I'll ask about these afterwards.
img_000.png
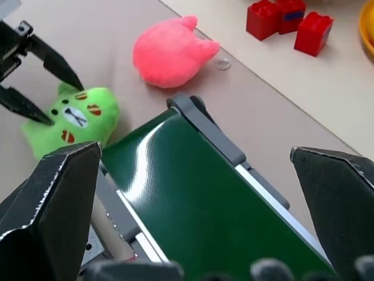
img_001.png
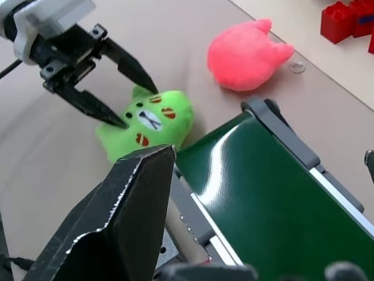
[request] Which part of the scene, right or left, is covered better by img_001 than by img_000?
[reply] left
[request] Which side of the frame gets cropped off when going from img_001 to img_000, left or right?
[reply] left
